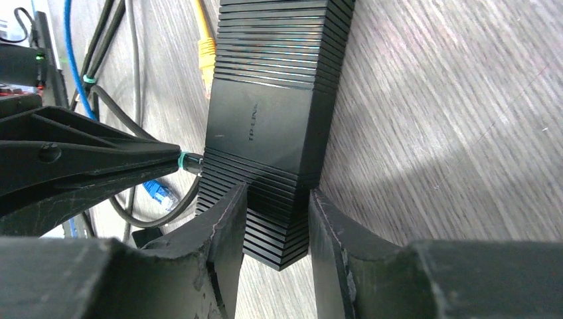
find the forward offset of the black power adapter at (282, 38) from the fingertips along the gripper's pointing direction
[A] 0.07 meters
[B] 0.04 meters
[B] 0.04 meters
